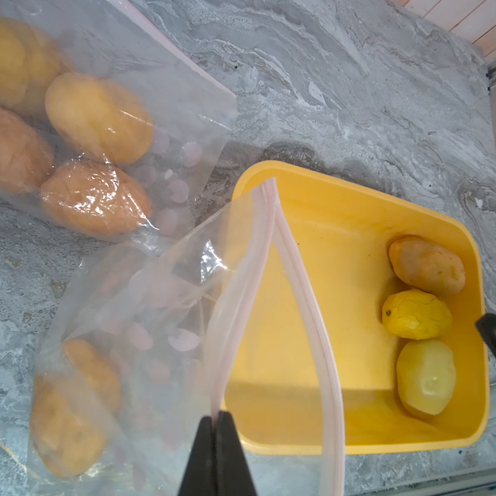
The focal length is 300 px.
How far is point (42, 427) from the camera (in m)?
0.22
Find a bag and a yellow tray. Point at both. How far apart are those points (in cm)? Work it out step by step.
Bag: at (72, 117), depth ≈ 22.1 cm
Yellow tray: at (345, 220), depth ≈ 37.8 cm
Offset in the image plane ≈ 27.8 cm
Depth offset = 37.8 - 22.1 = 15.7 cm
Distance = √(offset in the image plane² + depth offset²) = √(27.8² + 15.7²) = 31.9 cm
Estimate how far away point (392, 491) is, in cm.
36.7
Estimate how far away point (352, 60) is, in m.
0.45
